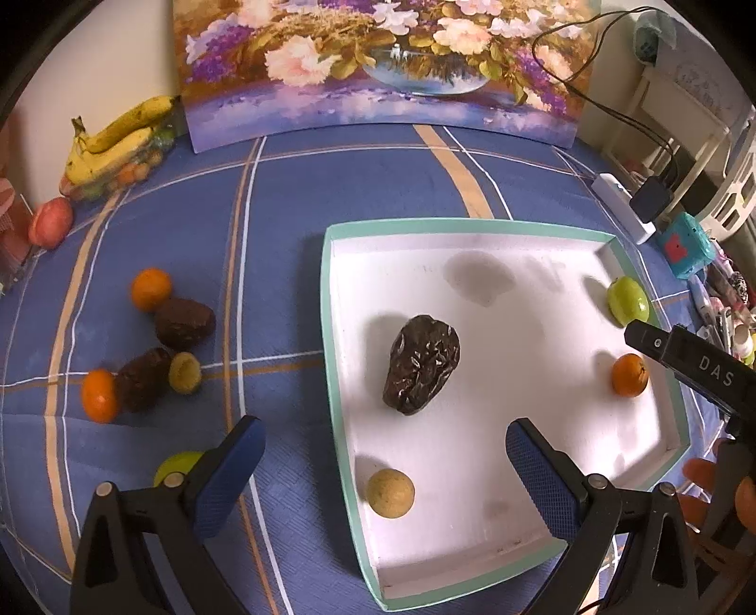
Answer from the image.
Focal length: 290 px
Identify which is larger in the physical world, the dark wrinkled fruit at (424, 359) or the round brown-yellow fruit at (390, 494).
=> The dark wrinkled fruit
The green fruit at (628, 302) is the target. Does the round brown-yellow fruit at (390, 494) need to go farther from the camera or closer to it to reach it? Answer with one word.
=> Farther
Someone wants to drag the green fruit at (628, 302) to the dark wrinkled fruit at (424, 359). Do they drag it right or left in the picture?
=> Left
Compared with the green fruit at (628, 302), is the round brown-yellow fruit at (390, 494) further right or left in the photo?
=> Left
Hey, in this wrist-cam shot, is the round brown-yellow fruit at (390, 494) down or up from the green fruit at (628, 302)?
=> Down
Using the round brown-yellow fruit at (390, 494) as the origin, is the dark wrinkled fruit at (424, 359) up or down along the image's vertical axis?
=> Up
